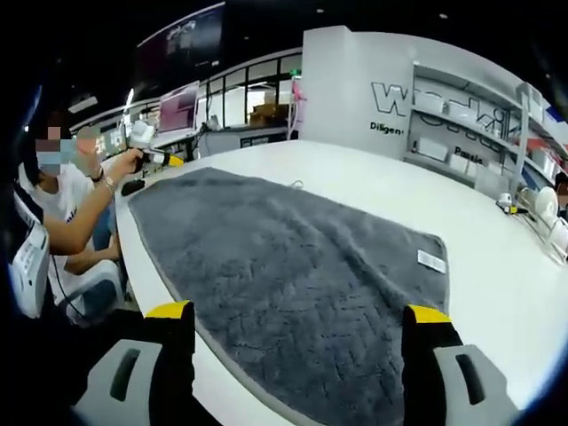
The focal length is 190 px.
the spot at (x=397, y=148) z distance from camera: 229.6 centimeters
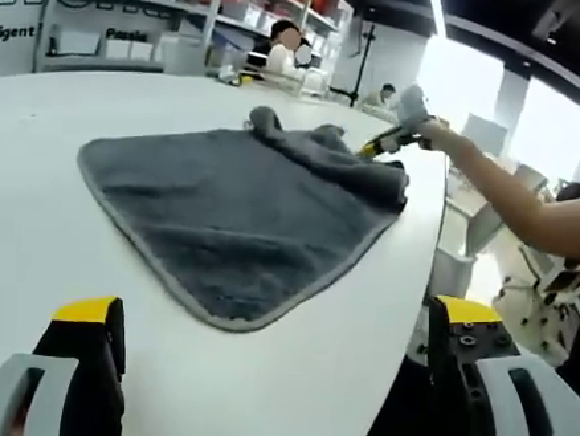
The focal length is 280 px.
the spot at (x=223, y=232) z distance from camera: 22.3 centimeters
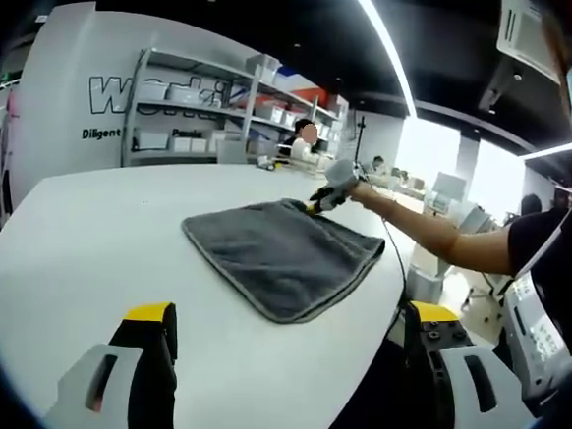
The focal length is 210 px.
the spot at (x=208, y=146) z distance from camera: 270.3 centimeters
